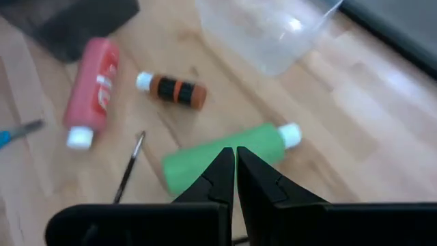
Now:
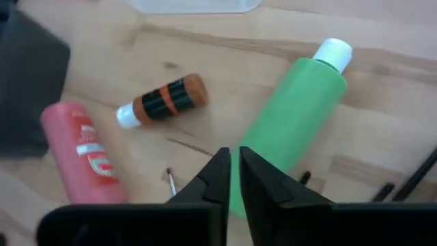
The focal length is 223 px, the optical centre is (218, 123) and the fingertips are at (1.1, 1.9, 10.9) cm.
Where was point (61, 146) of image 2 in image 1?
[88, 67]
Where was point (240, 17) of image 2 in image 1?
[257, 73]
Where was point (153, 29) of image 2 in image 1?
[200, 42]
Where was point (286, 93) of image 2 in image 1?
[248, 137]
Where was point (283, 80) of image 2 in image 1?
[252, 128]
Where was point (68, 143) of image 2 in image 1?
[94, 69]
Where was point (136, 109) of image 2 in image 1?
[152, 81]
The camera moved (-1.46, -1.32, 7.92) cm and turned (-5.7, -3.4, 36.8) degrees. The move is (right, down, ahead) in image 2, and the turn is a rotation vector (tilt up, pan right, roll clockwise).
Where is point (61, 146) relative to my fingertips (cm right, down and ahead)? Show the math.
Same point in image 1: (88, 67)
Lens distortion: small
With the camera's turn undone = (88, 67) rotated by (5.7, 3.4, -36.8) degrees = (89, 131)
Disparity in x = 89 - 61 = 28 px
Pixels from centre = 89 - 218 = -129 px
Depth = (focal length · move right - pixels from centre · move ahead) / disparity = (223 · (-1.46) - (-129) · 7.92) / 28 = (-325.58 - (-1021.68)) / 28 = 696.1 / 28 = 24.9 cm
Right of the camera ≈ -17.8 cm
Down from the camera ≈ 2.6 cm
From the fingertips = (right, down, depth) - fingertips = (-17.8, 2.6, 24.9) - (1.1, 1.9, 10.9) = (-18.9, 0.7, 14.0) cm
Would closing now pinch that exact spot? no
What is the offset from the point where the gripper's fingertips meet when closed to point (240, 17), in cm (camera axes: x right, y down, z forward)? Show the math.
Same point in image 1: (257, 73)
Lens distortion: small
With the camera's turn undone = (257, 73) rotated by (5.7, 3.4, -36.8) degrees = (225, 32)
Disparity in x = 225 - 240 = -15 px
Pixels from centre = 225 - 218 = 7 px
Depth = (focal length · move right - pixels from centre · move ahead) / disparity = (223 · (-1.46) - 7 · 7.92) / (-15) = (-325.58 - 55.44) / (-15) = -381.02 / (-15) = 25.4 cm
Right of the camera = (x - centre x) · depth / focal length = (240 - 218) · 25.4 / 223 = 2.5 cm
Down from the camera = (y - centre y) · depth / focal length = (17 - 123) · 25.4 / 223 = -12.1 cm
From the fingertips = (right, down, depth) - fingertips = (2.5, -12.1, 25.4) - (1.1, 1.9, 10.9) = (1.4, -14.0, 14.5) cm
Would closing now pinch that exact spot? no
